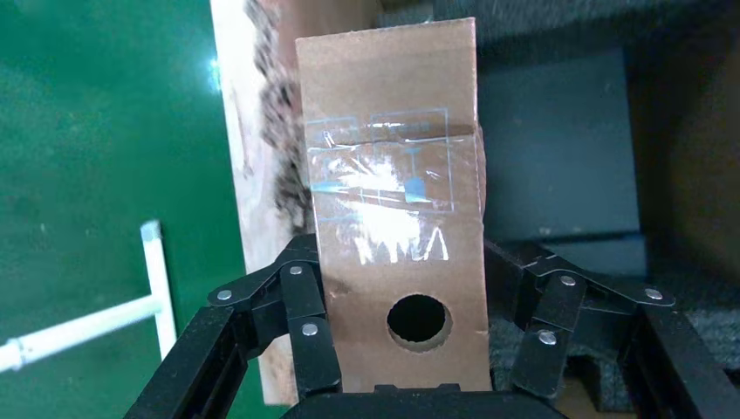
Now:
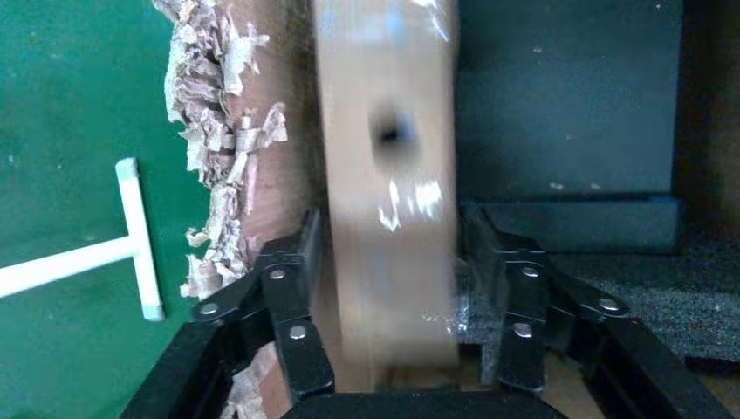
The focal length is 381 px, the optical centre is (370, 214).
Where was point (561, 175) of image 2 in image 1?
[548, 221]
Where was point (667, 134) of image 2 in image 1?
[629, 184]
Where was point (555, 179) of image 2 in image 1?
[543, 224]
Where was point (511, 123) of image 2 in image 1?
[502, 181]
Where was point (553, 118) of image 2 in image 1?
[536, 175]
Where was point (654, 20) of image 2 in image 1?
[605, 97]
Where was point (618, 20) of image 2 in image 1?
[578, 98]
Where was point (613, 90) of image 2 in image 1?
[582, 151]
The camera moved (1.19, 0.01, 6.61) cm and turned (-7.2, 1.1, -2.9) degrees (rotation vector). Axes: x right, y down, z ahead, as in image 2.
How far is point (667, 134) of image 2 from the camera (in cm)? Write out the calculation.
Match in image 1: (629, 184)
Lens distortion: small
Corrected for the turn = (629, 184) rotated by (7.2, -1.1, 2.9) degrees = (625, 149)
Parallax in x = 625 - 667 = -42 px
Pixels from centre = 625 - 370 = 255 px
Depth = (focal length * move right - pixels from centre * move ahead) / parallax = (381 * 1.19 - 255 * 6.61) / (-42) = (453.39 - 1685.55) / (-42) = -1232.16 / (-42) = 29.3 cm
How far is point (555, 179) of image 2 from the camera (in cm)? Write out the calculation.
Match in image 1: (543, 224)
Lens distortion: small
Corrected for the turn = (543, 224) rotated by (7.2, -1.1, 2.9) degrees = (535, 185)
Parallax in x = 535 - 555 = -20 px
Pixels from centre = 535 - 370 = 165 px
Depth = (focal length * move right - pixels from centre * move ahead) / parallax = (381 * 1.19 - 165 * 6.61) / (-20) = (453.39 - 1090.65) / (-20) = -637.26 / (-20) = 31.9 cm
